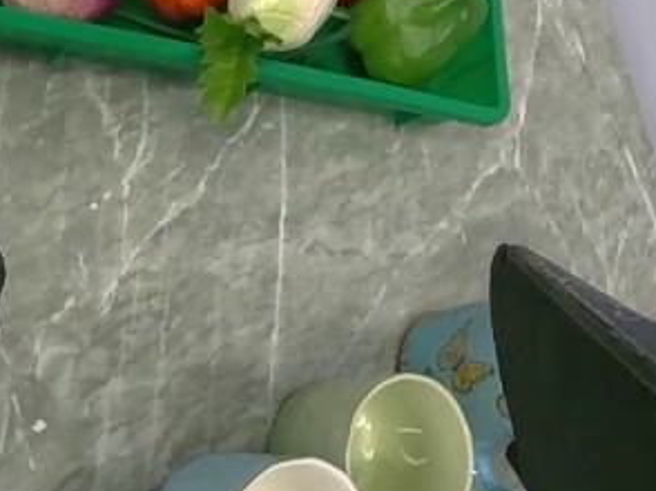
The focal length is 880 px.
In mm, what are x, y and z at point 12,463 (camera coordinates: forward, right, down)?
(446, -161, 110)

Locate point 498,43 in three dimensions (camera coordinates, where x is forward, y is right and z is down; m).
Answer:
(0.613, 0.120, -0.143)

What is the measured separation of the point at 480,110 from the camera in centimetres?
59.0

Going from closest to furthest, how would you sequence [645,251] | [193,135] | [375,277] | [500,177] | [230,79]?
[230,79] < [193,135] < [375,277] < [500,177] < [645,251]

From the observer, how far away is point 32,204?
46.8 cm

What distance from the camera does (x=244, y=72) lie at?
433 mm

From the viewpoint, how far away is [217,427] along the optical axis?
515 mm

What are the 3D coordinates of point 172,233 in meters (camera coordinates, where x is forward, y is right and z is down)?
(0.515, -0.092, -0.008)

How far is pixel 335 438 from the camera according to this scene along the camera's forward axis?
0.470m

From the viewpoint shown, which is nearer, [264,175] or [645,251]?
[264,175]

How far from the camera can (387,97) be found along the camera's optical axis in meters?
0.544

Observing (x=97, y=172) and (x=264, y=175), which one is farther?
(x=264, y=175)

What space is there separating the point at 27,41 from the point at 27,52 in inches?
2.00

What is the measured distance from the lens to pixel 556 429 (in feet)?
0.391

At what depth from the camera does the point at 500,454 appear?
52.8 centimetres

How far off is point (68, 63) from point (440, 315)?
295 millimetres

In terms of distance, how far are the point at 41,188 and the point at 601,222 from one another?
1.538 feet

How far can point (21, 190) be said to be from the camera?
466 mm

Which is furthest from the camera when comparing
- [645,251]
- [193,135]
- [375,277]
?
[645,251]

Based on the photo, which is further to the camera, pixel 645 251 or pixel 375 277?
pixel 645 251

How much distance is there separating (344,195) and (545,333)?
472 mm

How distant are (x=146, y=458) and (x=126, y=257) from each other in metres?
0.111

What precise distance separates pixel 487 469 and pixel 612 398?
46.4 cm
